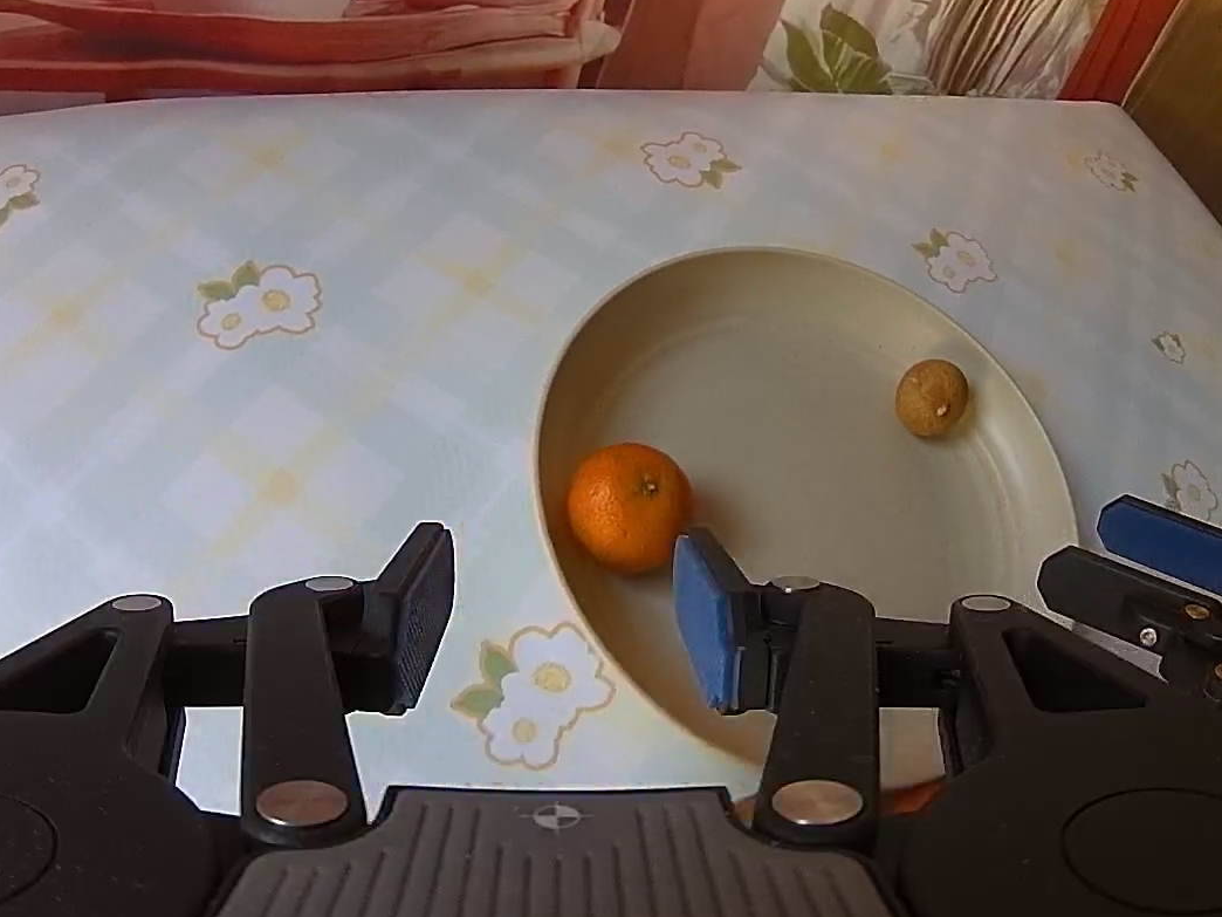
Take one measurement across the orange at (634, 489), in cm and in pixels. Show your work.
Actual span ≈ 3.6 cm
Opposite edges: (600, 562), (654, 448)
Apparent span = √((654 − 600)² + (562 − 448)²) = 126 px
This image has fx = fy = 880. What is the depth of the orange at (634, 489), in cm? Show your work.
Depth = focal length × actual span ÷ apparent span = 880 × 3.6 ÷ 126 = 25.1 cm
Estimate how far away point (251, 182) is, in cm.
33.6
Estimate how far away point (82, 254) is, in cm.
29.9
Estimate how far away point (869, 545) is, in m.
0.28
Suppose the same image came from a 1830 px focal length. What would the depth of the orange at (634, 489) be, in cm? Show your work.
Depth = focal length × actual span ÷ apparent span = 1830 × 3.6 ÷ 126 = 52.3 cm
